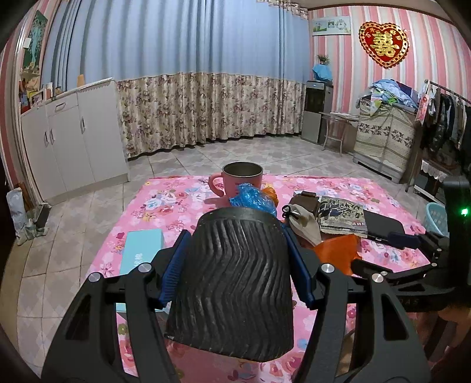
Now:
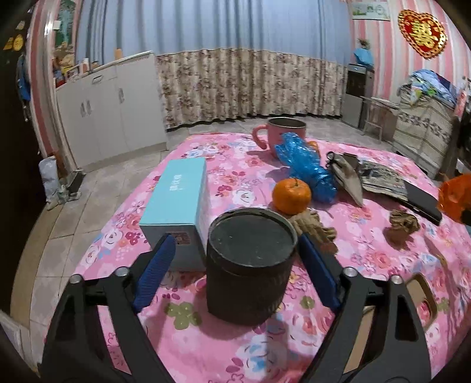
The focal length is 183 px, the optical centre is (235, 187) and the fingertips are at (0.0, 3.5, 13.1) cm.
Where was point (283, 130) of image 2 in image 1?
[239, 180]
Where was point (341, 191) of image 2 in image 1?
[299, 236]
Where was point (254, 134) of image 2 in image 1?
[210, 182]
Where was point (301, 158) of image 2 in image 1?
[257, 210]
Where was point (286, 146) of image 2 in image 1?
[241, 200]
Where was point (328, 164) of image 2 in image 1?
[285, 216]
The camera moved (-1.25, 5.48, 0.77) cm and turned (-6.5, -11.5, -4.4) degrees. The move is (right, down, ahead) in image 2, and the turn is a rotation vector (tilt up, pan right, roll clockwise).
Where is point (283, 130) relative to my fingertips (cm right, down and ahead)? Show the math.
Match in image 1: (239, 180)
Lens distortion: too large to triangulate
Depth by eye ≈ 30.3 cm
Right of the camera ≈ 8.6 cm
Down from the camera ≈ -10.2 cm
Offset = (right, down, depth) - fingertips = (8.6, -10.2, 30.3) - (0.0, 3.5, 13.1) = (8.6, -13.7, 17.2) cm
Between the fingers? no
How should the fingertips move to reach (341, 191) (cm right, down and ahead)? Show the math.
Match in image 1: (299, 236)
Lens distortion: too large to triangulate
Depth by eye ≈ 25.5 cm
Right of the camera ≈ 16.8 cm
Down from the camera ≈ 0.6 cm
Offset = (right, down, depth) - fingertips = (16.8, 0.6, 25.5) - (0.0, 3.5, 13.1) = (16.8, -2.9, 12.4) cm
Between the fingers? no
